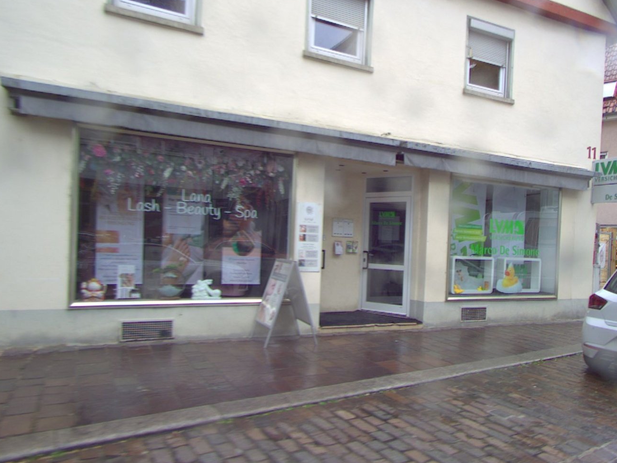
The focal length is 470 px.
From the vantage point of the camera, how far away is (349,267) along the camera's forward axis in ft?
28.9

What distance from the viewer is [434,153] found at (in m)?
7.71

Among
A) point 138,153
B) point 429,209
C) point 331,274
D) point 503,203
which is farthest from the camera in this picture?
point 503,203

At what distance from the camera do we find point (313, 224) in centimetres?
709

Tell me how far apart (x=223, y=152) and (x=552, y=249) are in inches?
263

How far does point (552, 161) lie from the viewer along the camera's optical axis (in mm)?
9023

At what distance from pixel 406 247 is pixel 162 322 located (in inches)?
165

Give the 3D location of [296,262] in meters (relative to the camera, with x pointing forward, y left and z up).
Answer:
(7.01, 0.17, -0.44)

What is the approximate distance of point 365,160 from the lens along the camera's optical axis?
7725 millimetres

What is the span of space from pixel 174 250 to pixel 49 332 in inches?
74.0

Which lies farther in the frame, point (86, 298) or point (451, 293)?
point (451, 293)

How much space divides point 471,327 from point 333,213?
3.21 metres

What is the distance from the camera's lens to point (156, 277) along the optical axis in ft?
24.1

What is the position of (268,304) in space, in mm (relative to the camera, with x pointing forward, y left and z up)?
(6380, 532, -954)

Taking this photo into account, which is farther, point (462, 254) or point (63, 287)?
point (462, 254)

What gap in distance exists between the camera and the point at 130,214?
6.73 metres

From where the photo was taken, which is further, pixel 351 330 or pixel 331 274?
pixel 331 274

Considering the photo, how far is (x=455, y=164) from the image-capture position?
25.7 ft

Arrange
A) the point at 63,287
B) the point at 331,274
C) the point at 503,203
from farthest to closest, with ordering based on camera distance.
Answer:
the point at 503,203
the point at 331,274
the point at 63,287

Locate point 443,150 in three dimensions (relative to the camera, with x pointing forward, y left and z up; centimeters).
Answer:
(778, -227, 130)

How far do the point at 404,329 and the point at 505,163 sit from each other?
11.3ft

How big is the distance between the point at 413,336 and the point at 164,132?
16.5 ft

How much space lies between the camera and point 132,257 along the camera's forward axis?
6.83 m
